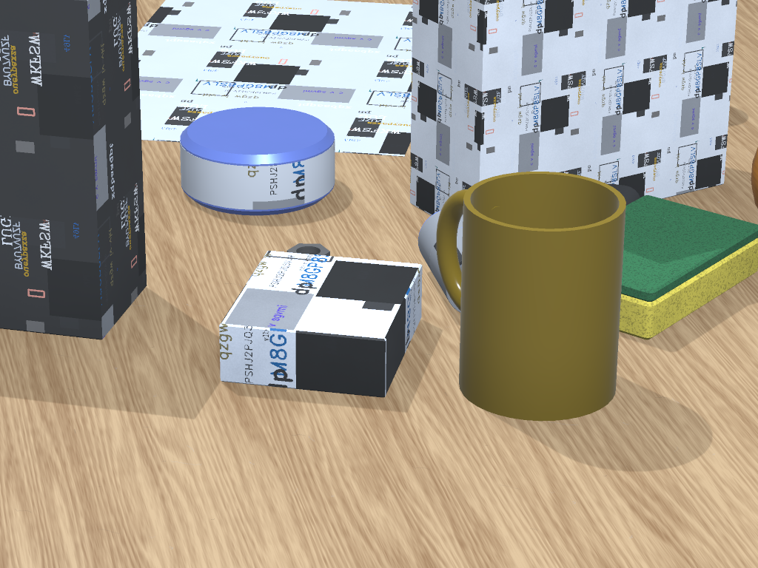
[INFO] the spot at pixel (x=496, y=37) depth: 116.8 cm
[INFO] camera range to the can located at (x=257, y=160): 122.8 cm
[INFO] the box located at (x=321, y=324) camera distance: 104.5 cm
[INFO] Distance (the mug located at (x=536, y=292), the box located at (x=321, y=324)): 10.6 cm
